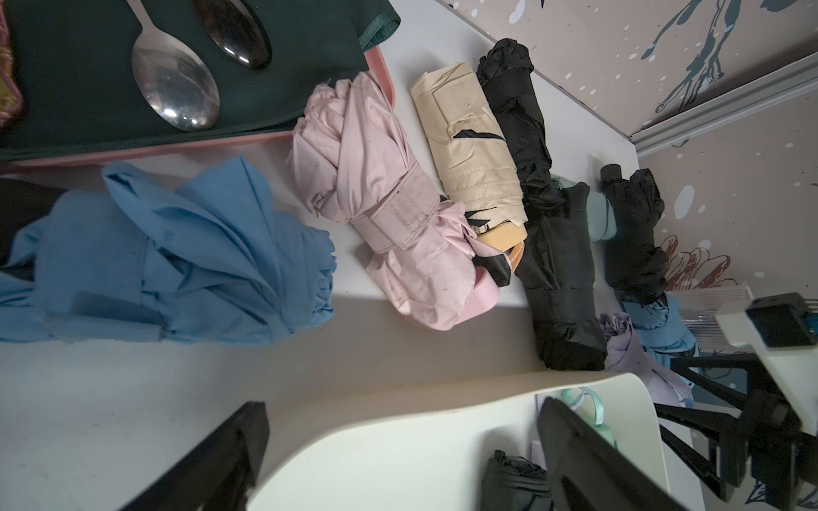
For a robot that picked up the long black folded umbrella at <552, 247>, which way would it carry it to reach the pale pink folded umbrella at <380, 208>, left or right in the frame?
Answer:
left
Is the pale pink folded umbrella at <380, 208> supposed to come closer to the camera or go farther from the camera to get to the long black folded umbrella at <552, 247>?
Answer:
farther
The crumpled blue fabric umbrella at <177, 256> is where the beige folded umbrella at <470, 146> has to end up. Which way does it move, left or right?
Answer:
left
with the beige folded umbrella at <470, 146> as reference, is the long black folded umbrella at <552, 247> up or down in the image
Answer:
down
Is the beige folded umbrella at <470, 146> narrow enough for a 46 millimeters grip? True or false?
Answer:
False
